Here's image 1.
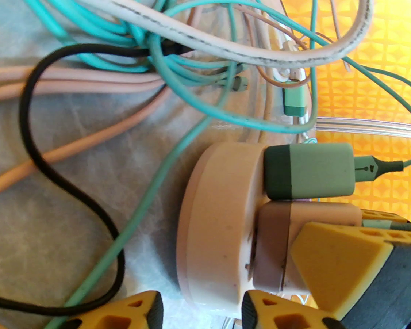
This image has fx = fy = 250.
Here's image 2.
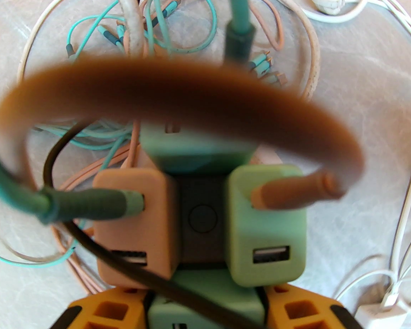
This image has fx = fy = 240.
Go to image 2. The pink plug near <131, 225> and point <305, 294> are 64 millimeters apart.
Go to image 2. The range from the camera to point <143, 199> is 71 millimeters.
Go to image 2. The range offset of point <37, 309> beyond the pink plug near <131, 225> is 65 millimeters.
